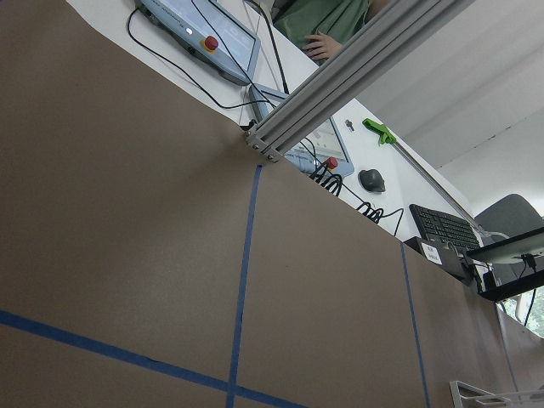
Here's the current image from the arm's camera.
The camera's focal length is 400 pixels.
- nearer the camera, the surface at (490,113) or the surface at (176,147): the surface at (176,147)
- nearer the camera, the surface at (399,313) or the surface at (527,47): the surface at (399,313)
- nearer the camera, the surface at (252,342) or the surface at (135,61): the surface at (252,342)
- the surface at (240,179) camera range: 0.600 m
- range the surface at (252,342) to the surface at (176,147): 0.274 m
